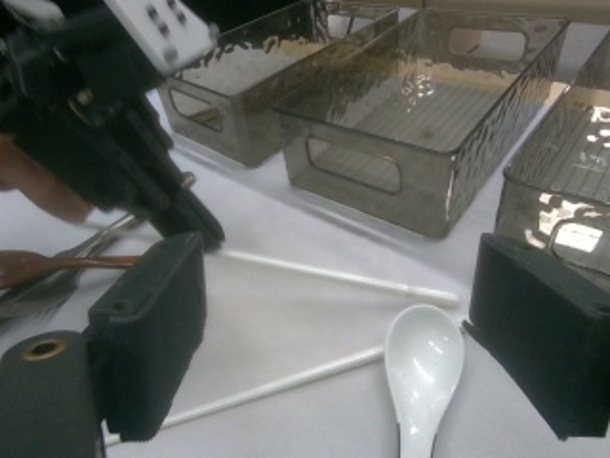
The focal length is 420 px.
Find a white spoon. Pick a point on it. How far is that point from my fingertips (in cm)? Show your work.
Where the fingertips would meet: at (333, 253), depth: about 11.2 cm
White spoon: at (424, 338), depth: about 24.2 cm
Forward = object depth - fingertip depth = 24.2 - 11.2 = 13.0 cm
Right of the fingertips: about 6.3 cm
Down from the fingertips: about 5.7 cm
Straight-line distance = sqrt(forward^2 + right^2 + down^2) = sqrt(13.0^2 + 6.3^2 + 5.7^2) = 15.5 cm
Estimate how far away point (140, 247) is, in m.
0.349
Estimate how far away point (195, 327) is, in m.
0.090
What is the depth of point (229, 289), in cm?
30.1
